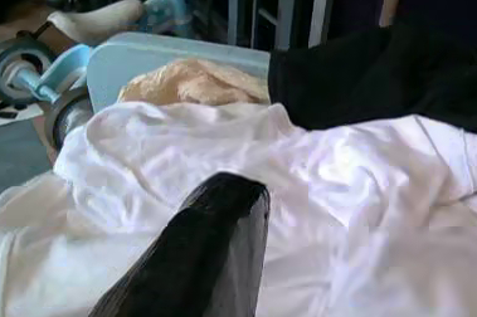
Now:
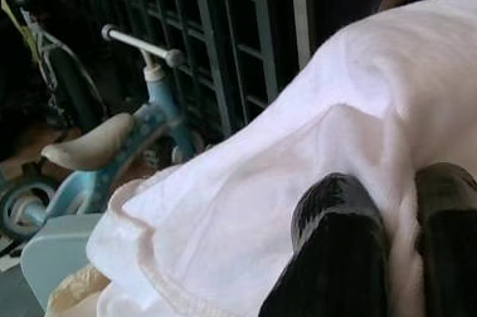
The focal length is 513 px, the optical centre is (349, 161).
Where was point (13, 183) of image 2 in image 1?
[10, 43]
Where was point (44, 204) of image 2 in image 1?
[38, 72]
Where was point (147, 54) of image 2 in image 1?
out of view
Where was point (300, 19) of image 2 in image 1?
out of view
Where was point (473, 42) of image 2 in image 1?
out of view
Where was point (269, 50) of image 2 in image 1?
out of view
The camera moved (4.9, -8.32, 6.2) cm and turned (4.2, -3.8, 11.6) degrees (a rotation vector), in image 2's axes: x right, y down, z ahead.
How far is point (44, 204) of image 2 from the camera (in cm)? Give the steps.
Match in image 1: (38, 72)
Lens distortion: small
Corrected for the turn = (38, 72) rotated by (-4.2, 3.8, -11.6) degrees = (77, 171)
Disparity in x = 77 − 44 = 33 px
Pixels from centre = 77 − 349 = -272 px
Depth = (focal length × move right − pixels from centre × move ahead) / disparity = (513 × 4.9 − (-272) × 6.2) / 33 = (2513.7 − (-1686.4)) / 33 = 4200.1 / 33 = 127.3 cm
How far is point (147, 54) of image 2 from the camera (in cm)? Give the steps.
Match in image 1: out of view, so can't triangulate
Depth ≈ 124.6 cm
